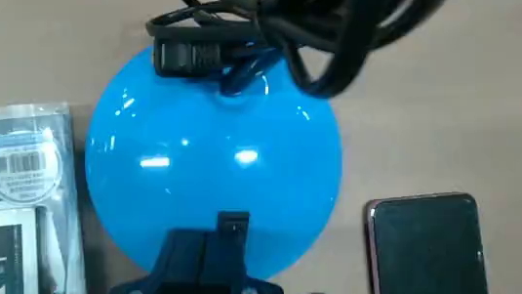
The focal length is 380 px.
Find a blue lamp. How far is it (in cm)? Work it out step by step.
Pixel: (207, 159)
Opposite edges: (86, 152), (339, 178)
Span in the image = sqrt((339 - 86)**2 + (178 - 152)**2) = 254 px
Actual span ~ 13.6 cm
Distance from the camera = focal length * actual span / span in the image = 380 * 13.6 / 254 = 20.3 cm
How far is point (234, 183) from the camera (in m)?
0.201
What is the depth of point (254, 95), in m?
0.203
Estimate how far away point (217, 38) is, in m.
0.132
